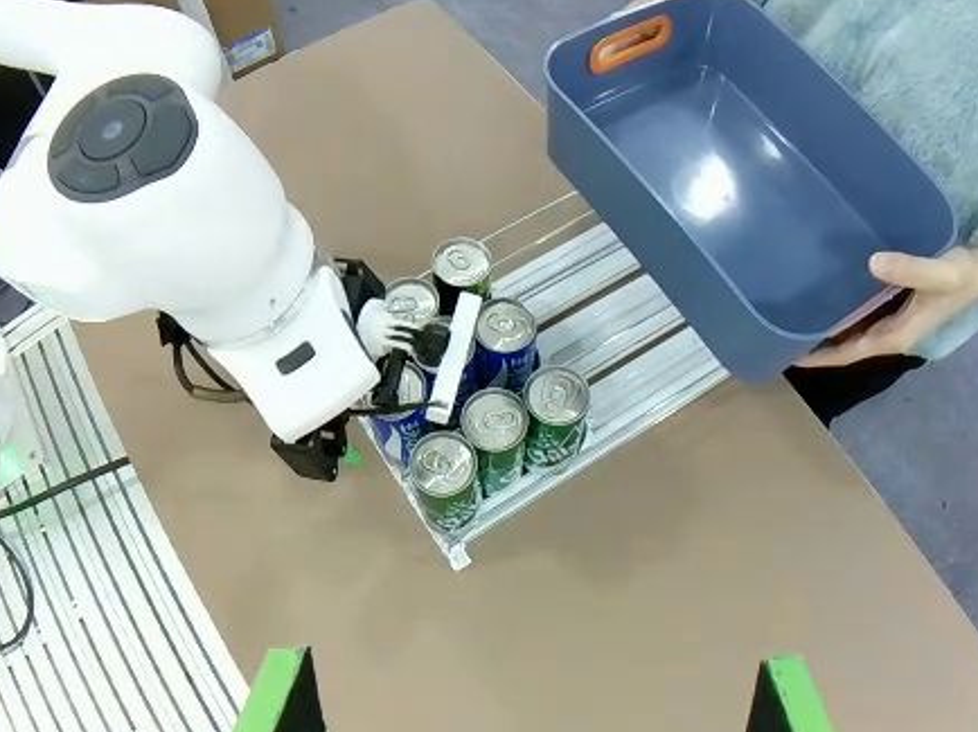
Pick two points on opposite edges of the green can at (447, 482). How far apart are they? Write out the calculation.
Real span ≈ 4.7 cm
Edges: (412, 486), (475, 479)
Apparent span = √((475 - 412)² + (486 - 479)²) = 63 px
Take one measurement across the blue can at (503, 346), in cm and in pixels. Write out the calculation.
Real span ≈ 4.6 cm
Edges: (478, 346), (535, 346)
Apparent span = 535 - 478 = 57 px
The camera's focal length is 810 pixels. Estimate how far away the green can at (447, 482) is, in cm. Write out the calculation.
Depth = focal length × real span / apparent span = 810 × 4.7 / 63 = 60.4 cm
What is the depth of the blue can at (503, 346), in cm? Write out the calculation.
Depth = focal length × real span / apparent span = 810 × 4.6 / 57 = 65.4 cm
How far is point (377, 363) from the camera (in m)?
0.472
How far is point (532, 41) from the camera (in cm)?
208.1
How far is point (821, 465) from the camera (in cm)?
75.6
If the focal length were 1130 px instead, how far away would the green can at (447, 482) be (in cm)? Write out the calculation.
Depth = focal length × real span / apparent span = 1130 × 4.7 / 63 = 84.3 cm
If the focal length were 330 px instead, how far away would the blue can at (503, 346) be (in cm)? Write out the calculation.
Depth = focal length × real span / apparent span = 330 × 4.6 / 57 = 26.6 cm
